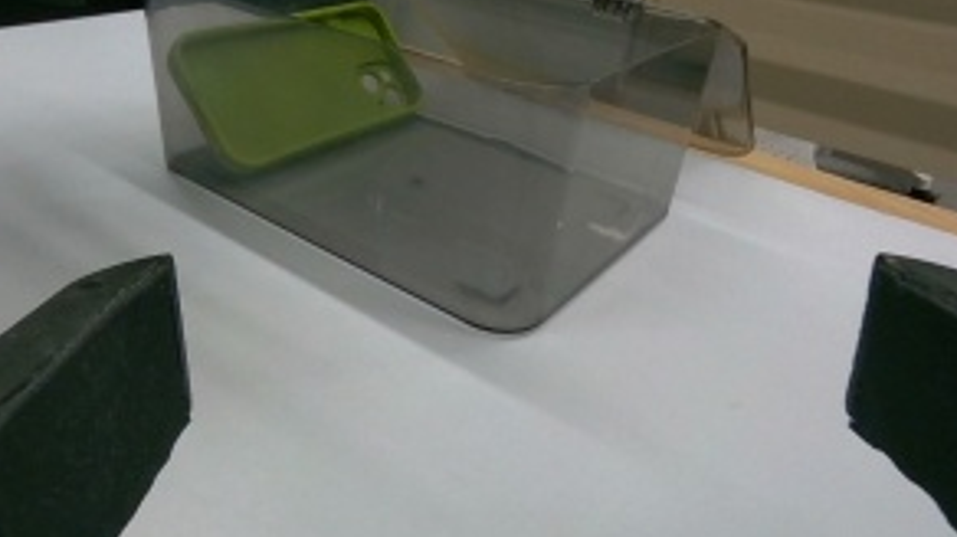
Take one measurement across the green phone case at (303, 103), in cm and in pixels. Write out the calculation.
Physical size ≈ 5.2 cm
Opposite edges: (275, 21), (319, 148)
Size in the image = sqrt((319 - 275)^2 + (148 - 21)^2) = 134 px
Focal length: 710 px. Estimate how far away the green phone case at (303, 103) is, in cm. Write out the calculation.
Distance from the camera = focal length * physical size / size in the image = 710 * 5.2 / 134 = 27.6 cm
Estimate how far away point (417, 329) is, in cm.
27.2
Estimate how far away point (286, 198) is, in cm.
31.5
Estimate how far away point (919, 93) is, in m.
1.265
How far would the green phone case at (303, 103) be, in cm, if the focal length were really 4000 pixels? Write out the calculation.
Distance from the camera = focal length * physical size / size in the image = 4000 * 5.2 / 134 = 155.2 cm
